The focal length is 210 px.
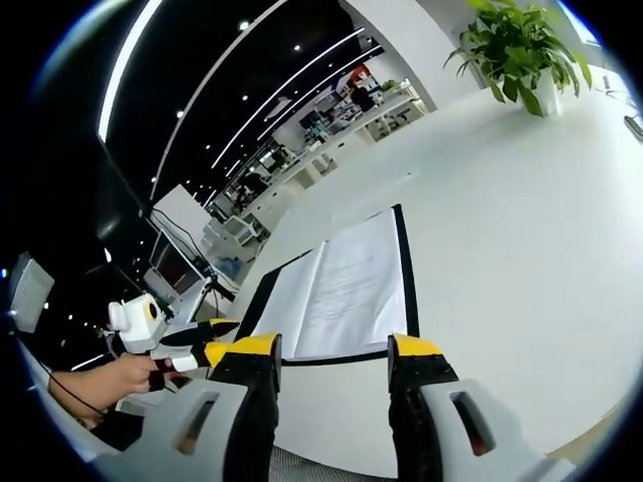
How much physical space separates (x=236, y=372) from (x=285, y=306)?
38.3cm

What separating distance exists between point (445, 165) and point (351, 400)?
1.622 feet

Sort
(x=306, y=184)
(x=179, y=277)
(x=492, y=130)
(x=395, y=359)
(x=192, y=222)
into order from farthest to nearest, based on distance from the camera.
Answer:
1. (x=192, y=222)
2. (x=306, y=184)
3. (x=179, y=277)
4. (x=492, y=130)
5. (x=395, y=359)

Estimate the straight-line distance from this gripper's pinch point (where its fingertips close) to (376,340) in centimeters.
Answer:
12.7

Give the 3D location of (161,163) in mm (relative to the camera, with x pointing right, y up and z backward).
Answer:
(-3005, 1465, -2656)

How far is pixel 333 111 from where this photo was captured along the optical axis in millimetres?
4282

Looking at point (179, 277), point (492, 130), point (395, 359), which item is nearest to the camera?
point (395, 359)

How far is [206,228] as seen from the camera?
3.502 m

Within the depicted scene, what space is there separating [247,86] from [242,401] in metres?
4.683

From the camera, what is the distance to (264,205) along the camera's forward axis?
2.872m

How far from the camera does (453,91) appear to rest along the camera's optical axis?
177.6cm

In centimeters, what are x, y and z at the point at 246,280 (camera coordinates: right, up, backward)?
(-33.3, -14.0, -79.1)

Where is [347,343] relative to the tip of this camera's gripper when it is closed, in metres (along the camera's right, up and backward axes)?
(0.018, -0.068, -0.132)

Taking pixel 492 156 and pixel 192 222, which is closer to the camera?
pixel 492 156

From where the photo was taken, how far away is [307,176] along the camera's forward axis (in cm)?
337.8

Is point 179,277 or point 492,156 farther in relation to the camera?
point 179,277

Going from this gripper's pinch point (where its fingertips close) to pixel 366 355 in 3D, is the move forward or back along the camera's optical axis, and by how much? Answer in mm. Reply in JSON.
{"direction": "forward", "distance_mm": 111}

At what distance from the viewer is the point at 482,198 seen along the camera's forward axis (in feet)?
0.902

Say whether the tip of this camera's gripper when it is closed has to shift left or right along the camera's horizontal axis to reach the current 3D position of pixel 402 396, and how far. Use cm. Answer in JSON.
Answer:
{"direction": "right", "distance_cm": 2.2}

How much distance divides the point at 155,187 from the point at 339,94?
456.8 cm

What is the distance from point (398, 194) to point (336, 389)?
422 millimetres

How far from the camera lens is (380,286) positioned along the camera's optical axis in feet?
0.966

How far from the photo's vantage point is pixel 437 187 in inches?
15.14

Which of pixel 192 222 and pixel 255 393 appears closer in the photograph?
pixel 255 393

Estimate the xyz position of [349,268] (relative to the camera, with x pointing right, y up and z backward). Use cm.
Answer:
(3.4, -4.2, -38.0)

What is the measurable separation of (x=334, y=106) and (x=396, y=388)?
17.706 ft

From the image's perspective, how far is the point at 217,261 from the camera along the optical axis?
152.72 inches
